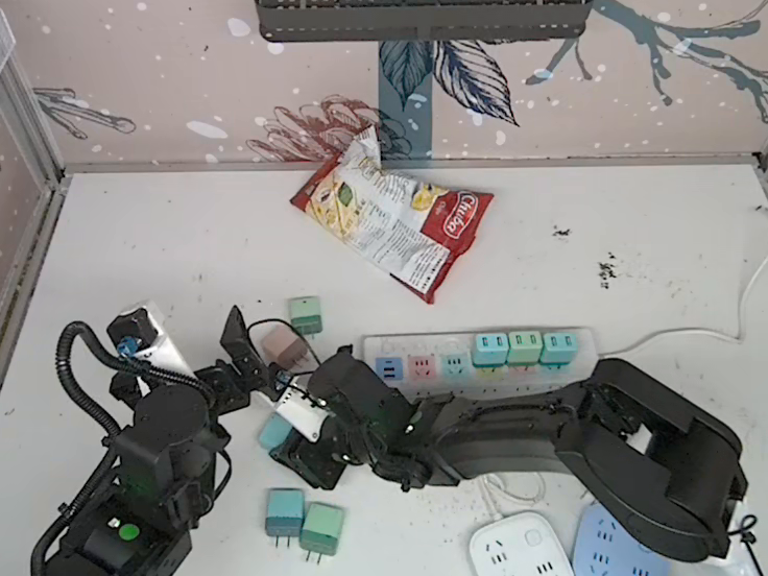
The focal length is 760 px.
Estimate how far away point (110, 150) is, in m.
1.260
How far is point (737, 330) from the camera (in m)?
1.031
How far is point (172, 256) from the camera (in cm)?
113.4
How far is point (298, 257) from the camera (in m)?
1.137
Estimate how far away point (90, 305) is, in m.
1.077
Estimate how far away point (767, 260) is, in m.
1.039
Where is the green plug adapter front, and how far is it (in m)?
(322, 525), 0.849 m
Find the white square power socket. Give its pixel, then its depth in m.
(522, 570), 0.809 m
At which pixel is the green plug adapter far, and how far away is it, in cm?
(306, 312), 103.7 cm
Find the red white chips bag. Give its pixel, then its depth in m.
(420, 233), 1.086 m
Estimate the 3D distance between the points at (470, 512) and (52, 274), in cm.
68.4
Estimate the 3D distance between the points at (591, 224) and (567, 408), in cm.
62.1
